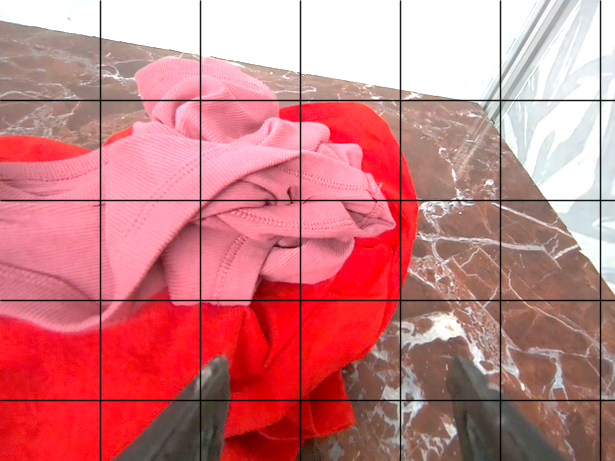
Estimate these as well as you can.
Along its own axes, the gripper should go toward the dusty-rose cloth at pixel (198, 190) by fifty-eight millimetres left and thirty-three millimetres up.
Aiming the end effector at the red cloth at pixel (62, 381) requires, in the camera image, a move down.
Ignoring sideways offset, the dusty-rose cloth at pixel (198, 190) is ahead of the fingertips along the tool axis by fifty-six millimetres.
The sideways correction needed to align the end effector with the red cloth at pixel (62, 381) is ninety-four millimetres left.
